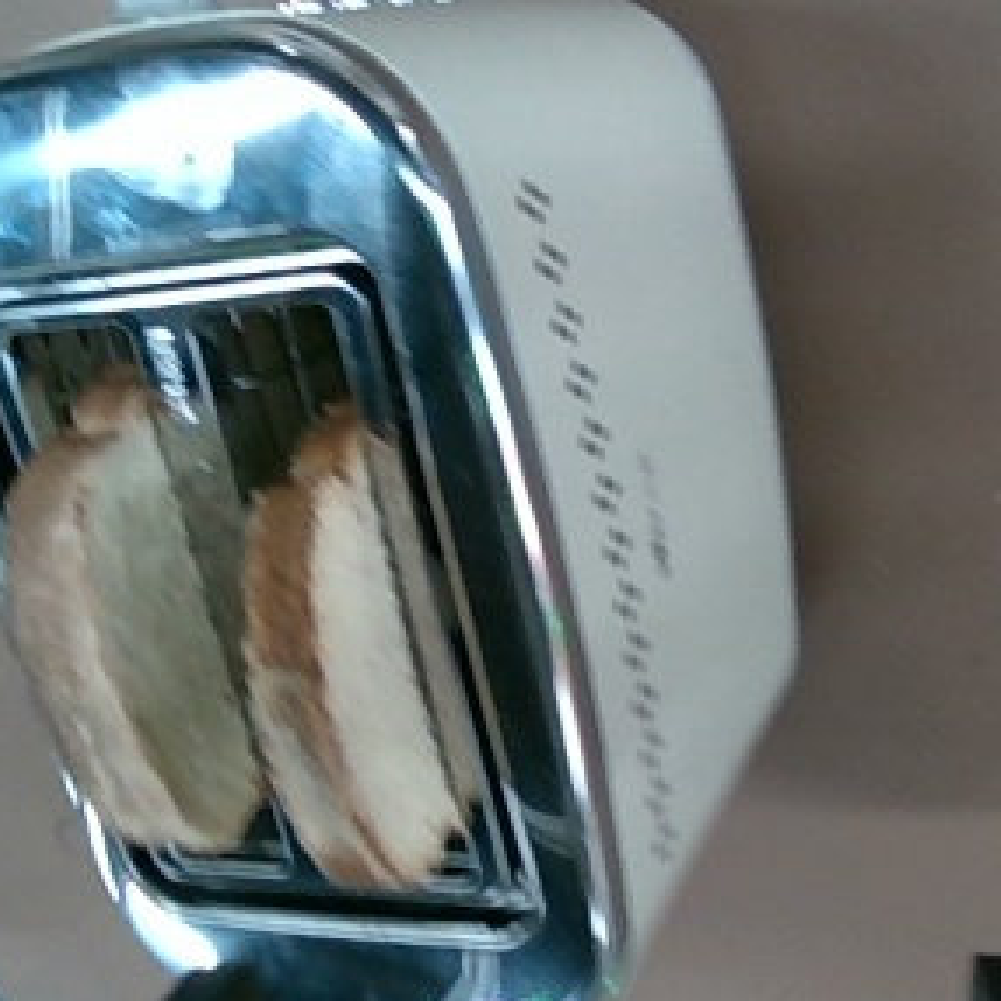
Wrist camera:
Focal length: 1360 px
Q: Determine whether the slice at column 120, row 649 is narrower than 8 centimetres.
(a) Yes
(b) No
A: a
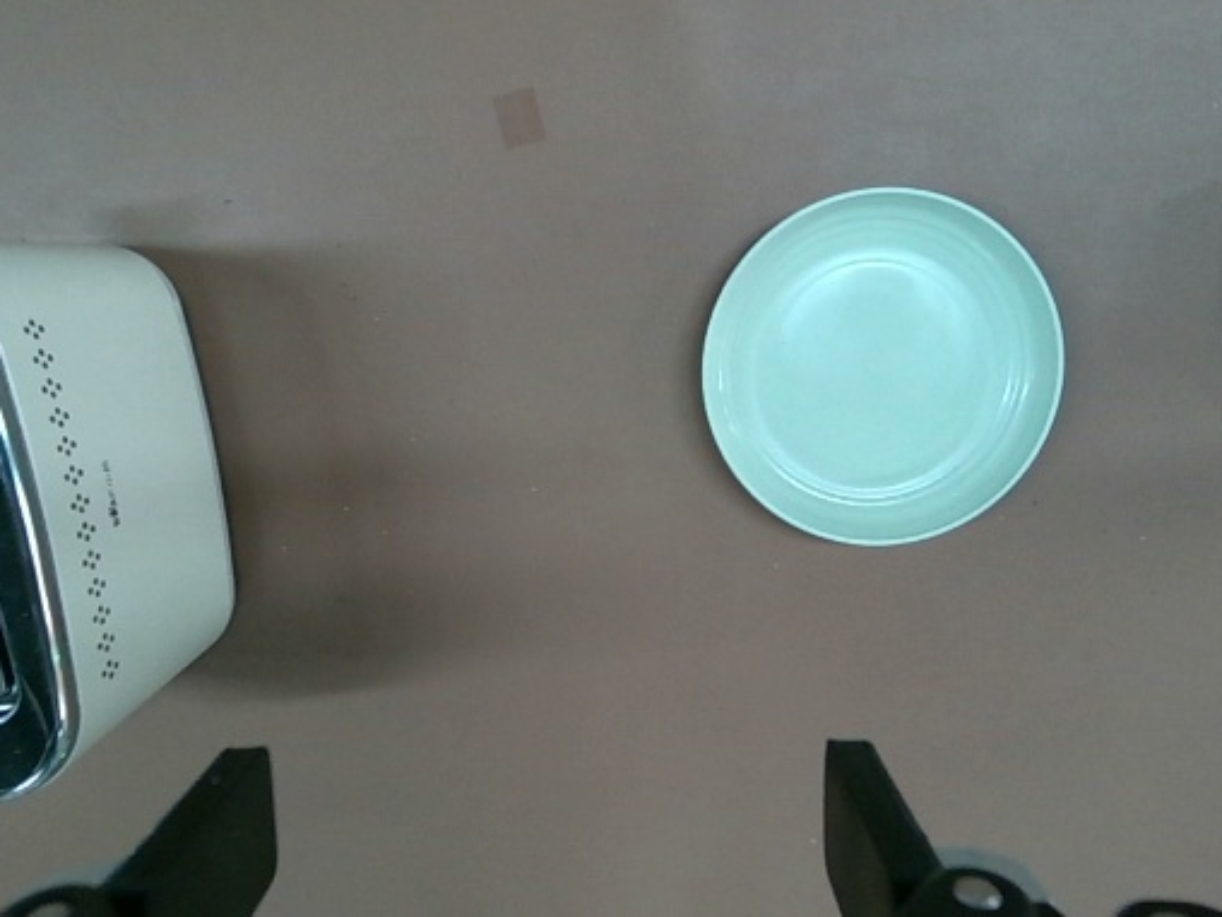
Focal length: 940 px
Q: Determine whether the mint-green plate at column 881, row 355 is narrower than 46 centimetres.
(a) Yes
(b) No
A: a
